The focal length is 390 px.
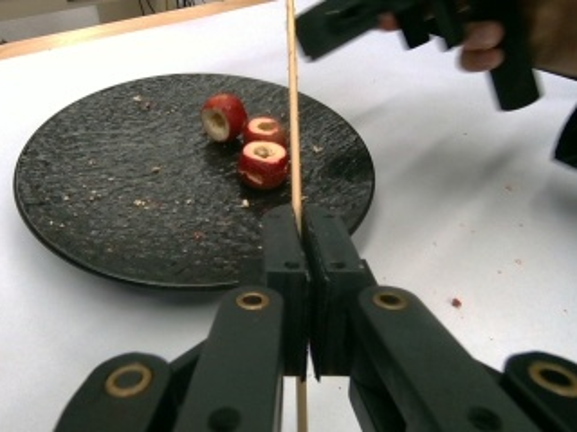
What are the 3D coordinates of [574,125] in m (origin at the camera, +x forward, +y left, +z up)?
(0.271, -0.187, 0.060)

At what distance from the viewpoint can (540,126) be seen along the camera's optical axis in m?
0.35

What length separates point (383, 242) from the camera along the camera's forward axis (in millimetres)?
230

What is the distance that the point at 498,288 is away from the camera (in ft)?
0.70

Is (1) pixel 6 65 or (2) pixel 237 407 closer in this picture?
(2) pixel 237 407

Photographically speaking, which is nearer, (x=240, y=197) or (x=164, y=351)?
(x=164, y=351)

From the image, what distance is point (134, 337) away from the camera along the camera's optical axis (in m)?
0.17

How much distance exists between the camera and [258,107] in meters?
0.29

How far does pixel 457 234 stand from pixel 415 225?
0.02 meters

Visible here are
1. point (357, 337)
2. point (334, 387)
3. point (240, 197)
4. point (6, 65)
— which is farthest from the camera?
point (6, 65)

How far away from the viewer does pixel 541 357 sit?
0.06 metres

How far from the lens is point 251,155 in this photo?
227mm

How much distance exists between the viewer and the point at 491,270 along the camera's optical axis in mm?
224

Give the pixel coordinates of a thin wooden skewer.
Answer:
(294, 116)

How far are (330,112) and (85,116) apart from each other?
0.17 m

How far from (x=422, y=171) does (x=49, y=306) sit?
0.25 meters

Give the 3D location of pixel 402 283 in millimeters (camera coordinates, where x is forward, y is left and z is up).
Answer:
(209, -59, -35)

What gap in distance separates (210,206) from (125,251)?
56 millimetres
